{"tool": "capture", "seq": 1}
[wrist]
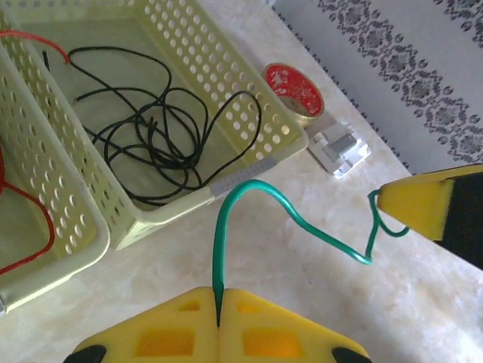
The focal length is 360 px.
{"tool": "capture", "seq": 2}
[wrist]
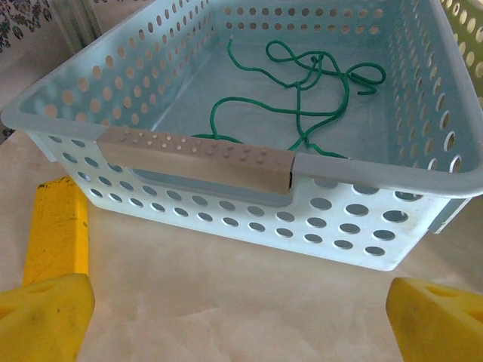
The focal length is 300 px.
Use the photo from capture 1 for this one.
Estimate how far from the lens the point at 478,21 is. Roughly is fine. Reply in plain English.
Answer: The distance between the lens and the point at 478,21 is 55 centimeters.
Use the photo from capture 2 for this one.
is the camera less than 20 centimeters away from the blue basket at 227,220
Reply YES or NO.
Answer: YES
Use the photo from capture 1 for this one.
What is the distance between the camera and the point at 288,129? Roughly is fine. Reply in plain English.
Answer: The distance from the camera to the point at 288,129 is 38 centimeters.
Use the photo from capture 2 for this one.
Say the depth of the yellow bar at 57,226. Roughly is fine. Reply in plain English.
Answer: Relative to the camera, the yellow bar at 57,226 sits at a depth of 18 centimeters.
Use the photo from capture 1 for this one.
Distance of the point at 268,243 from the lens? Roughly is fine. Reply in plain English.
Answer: The estimated depth of the point at 268,243 from the camera is 38 centimeters.
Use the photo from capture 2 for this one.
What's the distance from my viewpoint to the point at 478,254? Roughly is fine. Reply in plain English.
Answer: The point at 478,254 has a depth from the camera of 16 centimeters.
